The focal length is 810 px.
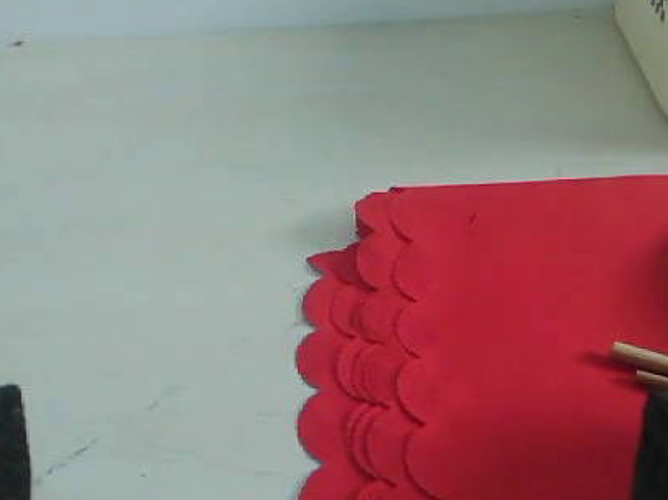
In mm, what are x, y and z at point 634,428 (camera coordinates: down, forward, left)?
(63, 290, -106)

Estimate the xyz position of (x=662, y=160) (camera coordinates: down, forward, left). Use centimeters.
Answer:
(-4.7, 42.9, -17.3)

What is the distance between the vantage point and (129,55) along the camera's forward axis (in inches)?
22.64

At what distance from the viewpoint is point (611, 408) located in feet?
0.975

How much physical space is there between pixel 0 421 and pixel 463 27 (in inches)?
20.64

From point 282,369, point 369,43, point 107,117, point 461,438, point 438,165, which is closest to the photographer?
point 461,438

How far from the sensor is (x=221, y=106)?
1.665 ft

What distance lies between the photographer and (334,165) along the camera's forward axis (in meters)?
0.445

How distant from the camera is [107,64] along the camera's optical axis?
0.565 m

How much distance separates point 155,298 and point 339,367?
0.318 ft

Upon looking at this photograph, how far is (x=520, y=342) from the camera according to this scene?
32.5 centimetres

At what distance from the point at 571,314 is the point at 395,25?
322 millimetres

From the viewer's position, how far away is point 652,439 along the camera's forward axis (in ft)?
0.378

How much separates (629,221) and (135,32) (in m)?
0.383

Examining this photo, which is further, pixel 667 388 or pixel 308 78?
pixel 308 78

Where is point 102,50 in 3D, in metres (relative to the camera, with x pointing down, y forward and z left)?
(-0.144, 0.583, 0.167)

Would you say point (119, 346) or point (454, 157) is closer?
point (119, 346)

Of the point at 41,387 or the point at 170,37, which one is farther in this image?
the point at 170,37

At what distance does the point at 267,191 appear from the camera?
1.404 feet

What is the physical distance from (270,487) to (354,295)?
9.9cm

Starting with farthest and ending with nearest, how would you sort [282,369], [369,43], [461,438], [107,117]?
[369,43], [107,117], [282,369], [461,438]

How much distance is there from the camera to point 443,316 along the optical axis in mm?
339

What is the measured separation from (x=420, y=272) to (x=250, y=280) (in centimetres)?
7.7
